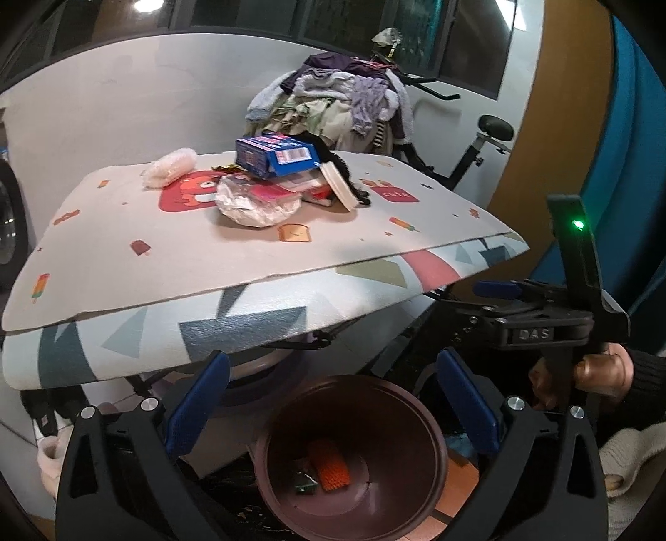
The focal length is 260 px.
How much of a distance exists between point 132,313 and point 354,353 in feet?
2.274

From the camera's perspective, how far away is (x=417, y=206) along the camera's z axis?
0.489 m

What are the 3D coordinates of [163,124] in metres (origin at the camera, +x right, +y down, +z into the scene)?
(-0.765, -0.694, 0.825)

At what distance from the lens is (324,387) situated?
34.7cm

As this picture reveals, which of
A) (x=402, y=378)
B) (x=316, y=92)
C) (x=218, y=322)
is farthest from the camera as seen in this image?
(x=316, y=92)

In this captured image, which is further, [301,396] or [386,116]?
[386,116]

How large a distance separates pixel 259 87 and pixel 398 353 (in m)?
1.391

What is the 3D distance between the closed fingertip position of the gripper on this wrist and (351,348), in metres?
0.704

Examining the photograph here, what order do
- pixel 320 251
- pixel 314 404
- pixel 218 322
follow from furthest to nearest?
pixel 314 404 > pixel 320 251 > pixel 218 322

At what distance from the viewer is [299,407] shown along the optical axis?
33.7 cm

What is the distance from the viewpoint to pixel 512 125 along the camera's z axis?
0.979m

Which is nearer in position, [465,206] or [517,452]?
[517,452]

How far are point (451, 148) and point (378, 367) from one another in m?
1.350

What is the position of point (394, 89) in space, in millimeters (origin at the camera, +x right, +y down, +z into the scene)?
(283, -841, 900)

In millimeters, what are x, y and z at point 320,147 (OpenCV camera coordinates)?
(-16, -191, 347)

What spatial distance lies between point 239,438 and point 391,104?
1.274 meters

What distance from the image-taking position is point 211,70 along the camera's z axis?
31.74 inches

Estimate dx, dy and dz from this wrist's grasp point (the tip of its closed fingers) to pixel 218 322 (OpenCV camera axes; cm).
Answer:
(-9.8, 0.5, 7.6)

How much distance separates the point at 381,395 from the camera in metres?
0.359

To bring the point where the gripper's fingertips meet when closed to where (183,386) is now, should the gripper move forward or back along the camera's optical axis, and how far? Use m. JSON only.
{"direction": "back", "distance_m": 0.056}

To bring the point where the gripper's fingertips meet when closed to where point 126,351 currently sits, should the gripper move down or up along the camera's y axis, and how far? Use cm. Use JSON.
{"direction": "down", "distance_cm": 2.9}

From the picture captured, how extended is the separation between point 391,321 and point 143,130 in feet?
4.438

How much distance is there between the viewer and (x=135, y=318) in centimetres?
18.1

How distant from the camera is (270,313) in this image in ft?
0.746

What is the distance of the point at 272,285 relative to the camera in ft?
0.820

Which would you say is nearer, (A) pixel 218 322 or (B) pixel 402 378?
(A) pixel 218 322

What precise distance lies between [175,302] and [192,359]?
0.059 m
